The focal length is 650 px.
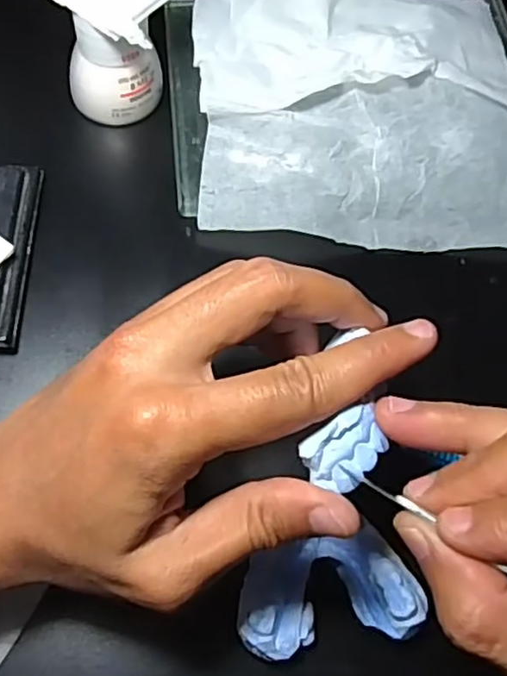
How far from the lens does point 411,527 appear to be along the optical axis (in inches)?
7.34

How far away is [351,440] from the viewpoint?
0.20 metres

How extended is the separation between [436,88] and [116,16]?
16.9 centimetres

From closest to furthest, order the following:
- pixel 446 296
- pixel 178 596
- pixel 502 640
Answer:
pixel 502 640
pixel 178 596
pixel 446 296

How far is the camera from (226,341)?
20.4cm

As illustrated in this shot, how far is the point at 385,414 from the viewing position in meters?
0.20

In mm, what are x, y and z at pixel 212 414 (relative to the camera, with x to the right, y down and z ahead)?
(-12, 21, 184)

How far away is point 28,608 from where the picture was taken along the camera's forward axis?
0.25 m

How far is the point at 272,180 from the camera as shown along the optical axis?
32.5 centimetres

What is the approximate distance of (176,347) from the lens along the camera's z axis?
0.20 m

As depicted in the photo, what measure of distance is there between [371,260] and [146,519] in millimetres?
191

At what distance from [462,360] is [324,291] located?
0.13 meters

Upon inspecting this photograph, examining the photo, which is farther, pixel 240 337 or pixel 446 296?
pixel 446 296

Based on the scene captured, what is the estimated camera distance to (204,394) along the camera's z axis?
18.8 cm

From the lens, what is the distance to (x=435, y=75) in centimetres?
34.5

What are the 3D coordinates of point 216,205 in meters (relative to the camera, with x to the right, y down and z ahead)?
(-0.019, -0.066, 0.320)

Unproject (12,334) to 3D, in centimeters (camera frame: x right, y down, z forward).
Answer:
(-10.9, -0.2, 28.2)

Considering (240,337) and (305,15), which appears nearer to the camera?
(240,337)

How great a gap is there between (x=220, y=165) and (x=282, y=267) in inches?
5.56

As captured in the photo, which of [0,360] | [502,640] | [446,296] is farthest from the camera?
[446,296]

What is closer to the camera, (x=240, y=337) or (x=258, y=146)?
(x=240, y=337)

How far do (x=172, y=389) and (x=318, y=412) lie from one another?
0.04 m

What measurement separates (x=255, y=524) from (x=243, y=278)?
7.5cm
